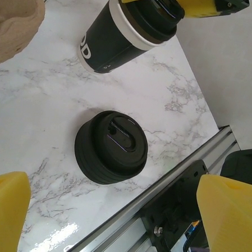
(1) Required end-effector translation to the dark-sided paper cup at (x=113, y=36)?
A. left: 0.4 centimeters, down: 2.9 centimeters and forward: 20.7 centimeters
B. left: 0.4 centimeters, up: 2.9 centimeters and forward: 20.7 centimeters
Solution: B
